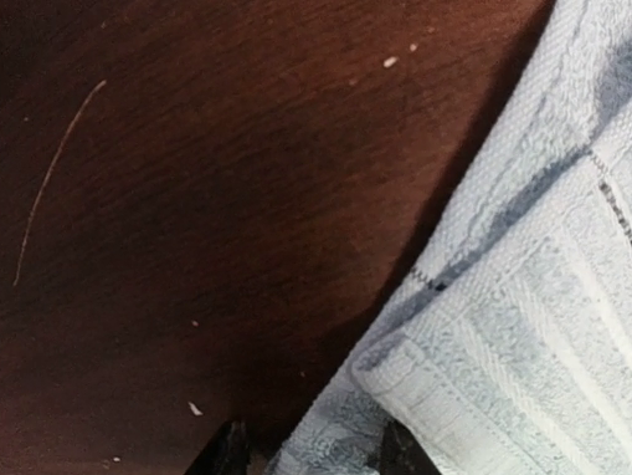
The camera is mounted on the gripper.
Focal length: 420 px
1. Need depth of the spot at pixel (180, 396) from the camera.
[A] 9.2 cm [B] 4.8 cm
A
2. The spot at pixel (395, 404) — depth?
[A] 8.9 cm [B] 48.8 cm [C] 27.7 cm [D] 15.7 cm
A
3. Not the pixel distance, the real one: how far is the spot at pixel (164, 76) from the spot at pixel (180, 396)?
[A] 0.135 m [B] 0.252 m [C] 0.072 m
C
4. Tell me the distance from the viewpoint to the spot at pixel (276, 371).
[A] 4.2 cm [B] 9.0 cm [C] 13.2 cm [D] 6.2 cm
B
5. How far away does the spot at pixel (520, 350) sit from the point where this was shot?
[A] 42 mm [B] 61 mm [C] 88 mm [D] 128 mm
C
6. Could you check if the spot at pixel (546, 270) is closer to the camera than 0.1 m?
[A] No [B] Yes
B
